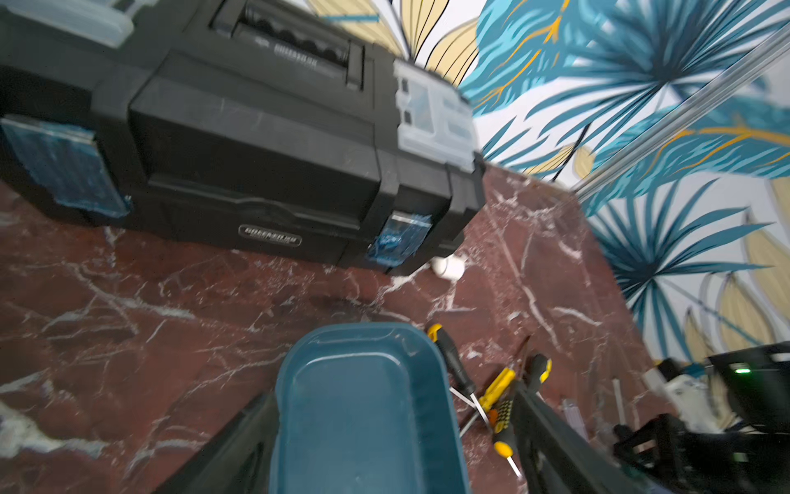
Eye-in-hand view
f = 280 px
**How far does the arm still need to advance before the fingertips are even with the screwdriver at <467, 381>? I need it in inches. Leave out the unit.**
6.8

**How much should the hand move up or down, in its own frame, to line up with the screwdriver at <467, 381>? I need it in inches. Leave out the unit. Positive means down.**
8.2

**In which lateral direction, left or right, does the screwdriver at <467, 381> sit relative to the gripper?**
right

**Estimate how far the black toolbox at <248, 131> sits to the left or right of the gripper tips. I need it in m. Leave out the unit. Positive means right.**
-0.102

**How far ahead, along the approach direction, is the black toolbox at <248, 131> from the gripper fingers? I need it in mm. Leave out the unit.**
144

